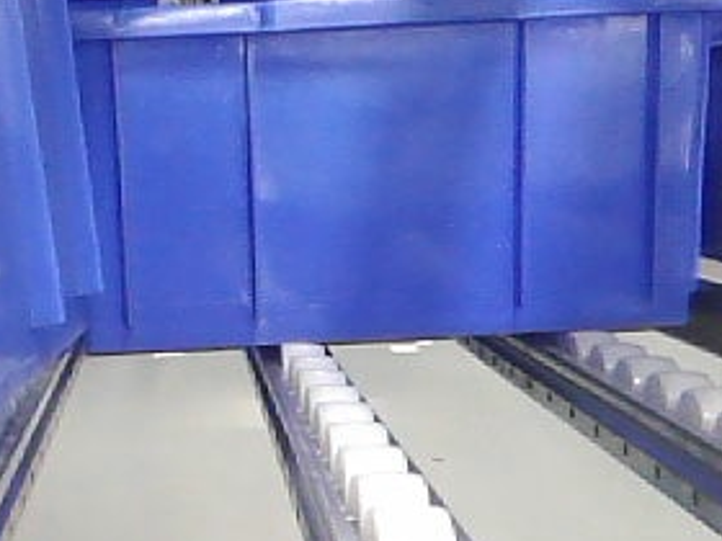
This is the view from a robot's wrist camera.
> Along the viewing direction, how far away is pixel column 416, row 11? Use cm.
Maybe 64.0 cm.
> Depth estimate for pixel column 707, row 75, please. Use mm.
Close to 702 mm.
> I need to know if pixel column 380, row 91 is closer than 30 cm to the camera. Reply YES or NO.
NO
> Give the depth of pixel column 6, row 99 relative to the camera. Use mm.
Looks like 397 mm.
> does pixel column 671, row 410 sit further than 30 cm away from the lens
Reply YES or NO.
YES
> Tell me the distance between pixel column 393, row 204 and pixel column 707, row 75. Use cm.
About 17.8 cm apart.
